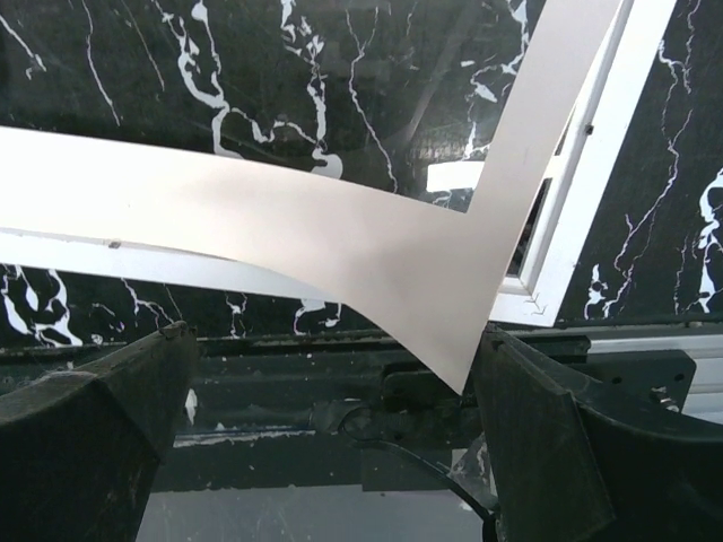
The depth of the spot at pixel (702, 390) is 32.9 centimeters.
Checking the spot at pixel (402, 26) against the spot at pixel (429, 378), the farther from the camera turns out to be the spot at pixel (429, 378).
The camera sees the spot at pixel (627, 334) at a depth of 30.8 centimeters.
From the lens, the spot at pixel (102, 268) is about 24.6 centimeters away.
